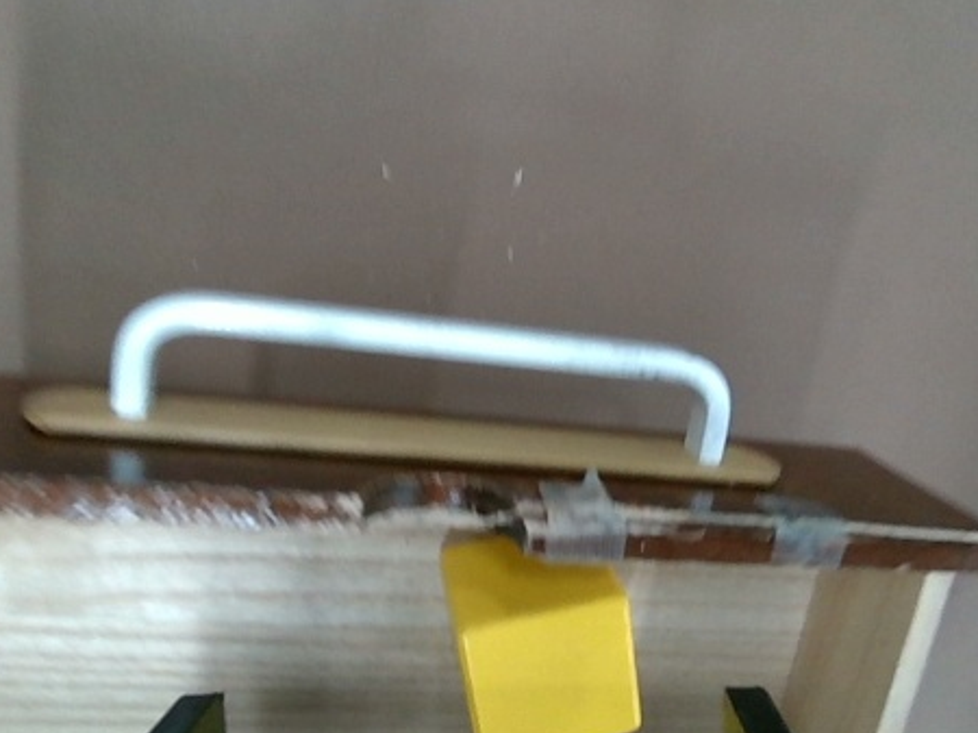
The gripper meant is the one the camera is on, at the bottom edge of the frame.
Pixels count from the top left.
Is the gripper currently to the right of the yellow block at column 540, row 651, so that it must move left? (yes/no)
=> no
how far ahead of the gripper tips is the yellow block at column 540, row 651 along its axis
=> 2.3 in ahead.
